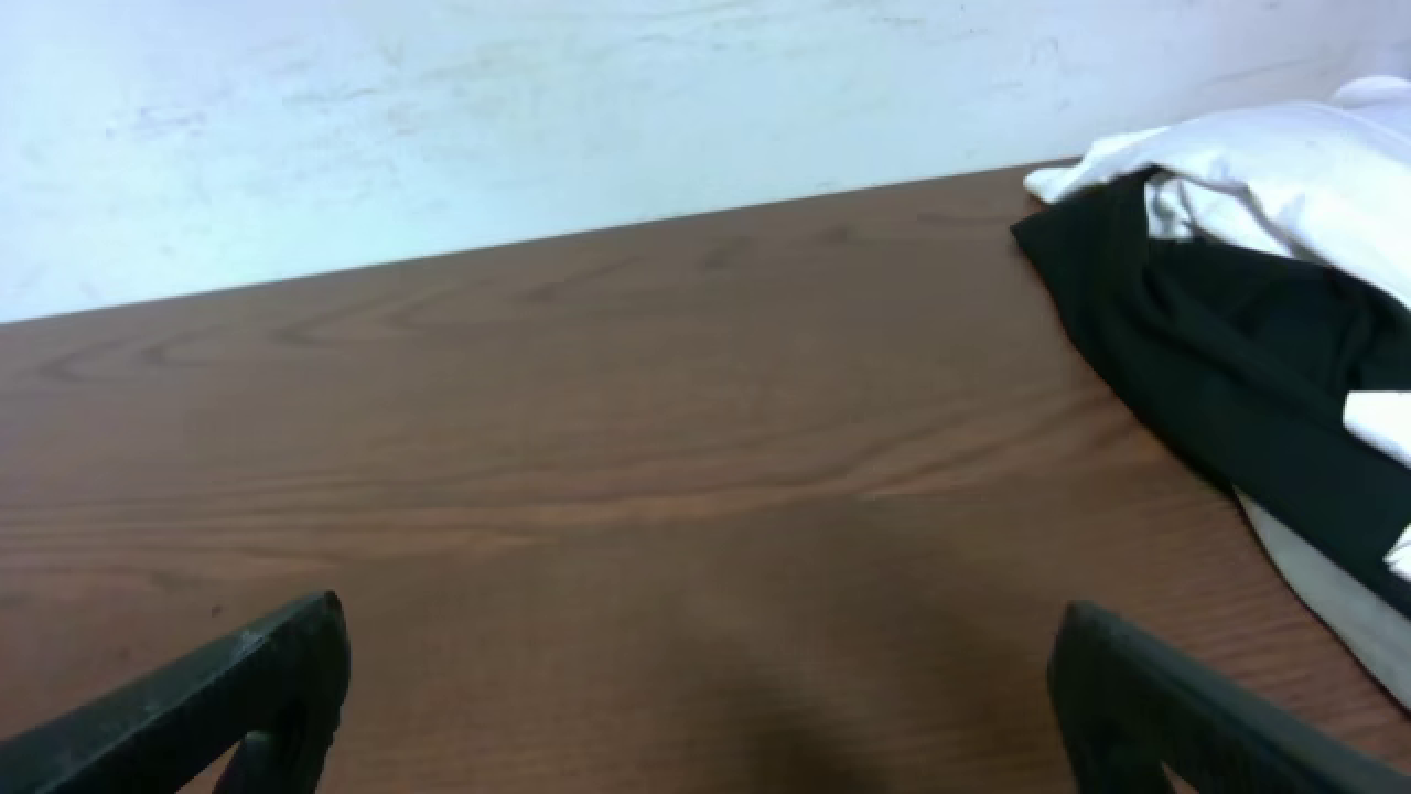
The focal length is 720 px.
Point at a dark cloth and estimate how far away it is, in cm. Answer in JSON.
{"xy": [1231, 338], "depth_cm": 30.2}
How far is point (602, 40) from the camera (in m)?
0.517
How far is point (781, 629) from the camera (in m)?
0.275
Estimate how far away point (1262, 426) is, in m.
0.281
